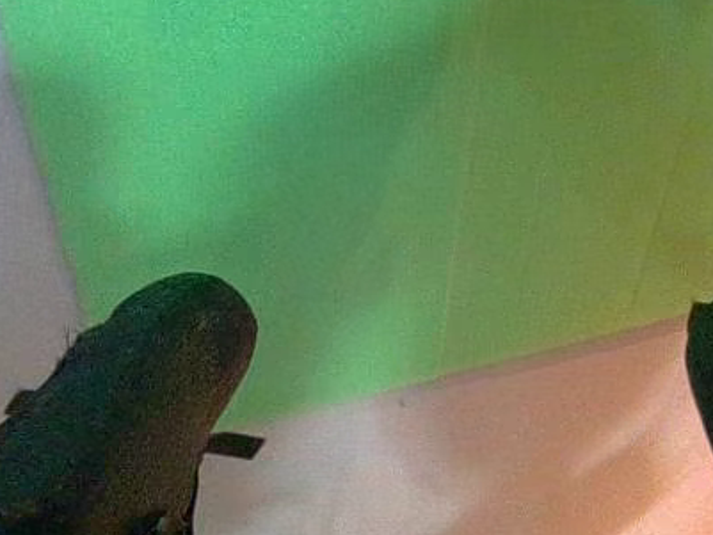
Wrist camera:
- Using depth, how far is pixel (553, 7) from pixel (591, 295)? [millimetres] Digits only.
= 179
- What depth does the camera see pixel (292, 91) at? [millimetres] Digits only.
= 261
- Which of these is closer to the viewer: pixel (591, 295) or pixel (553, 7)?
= pixel (553, 7)
